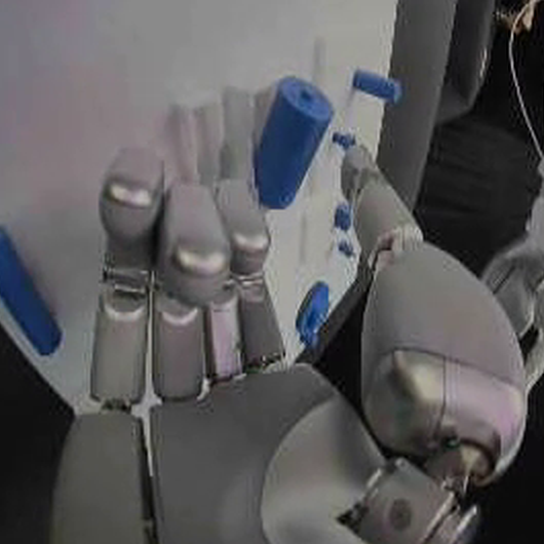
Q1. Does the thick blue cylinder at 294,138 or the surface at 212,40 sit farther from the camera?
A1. the thick blue cylinder at 294,138

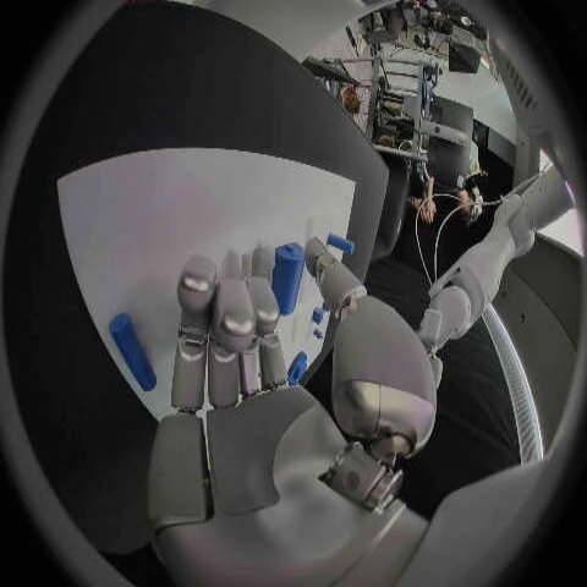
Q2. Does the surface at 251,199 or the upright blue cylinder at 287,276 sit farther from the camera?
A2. the upright blue cylinder at 287,276

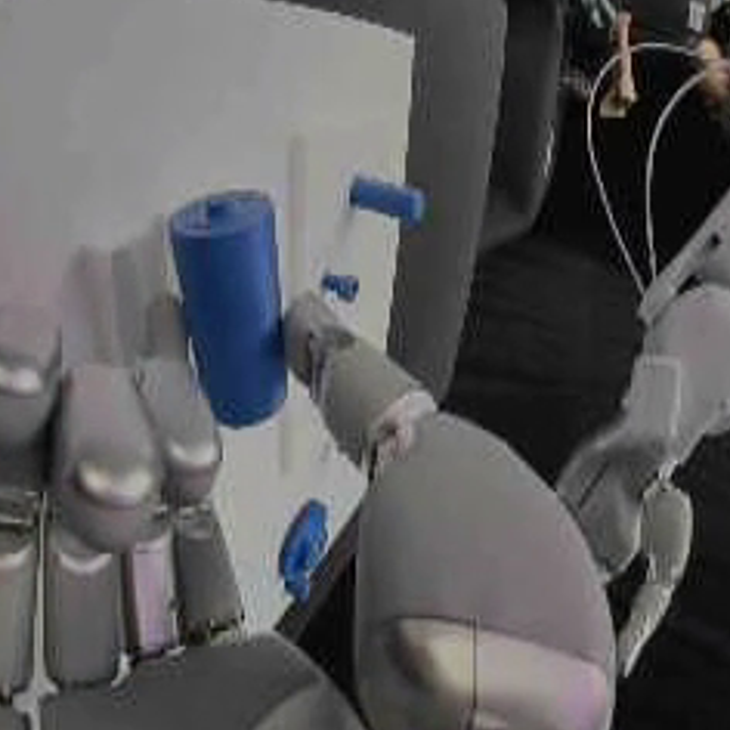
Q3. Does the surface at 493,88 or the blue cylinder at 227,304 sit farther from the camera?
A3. the surface at 493,88

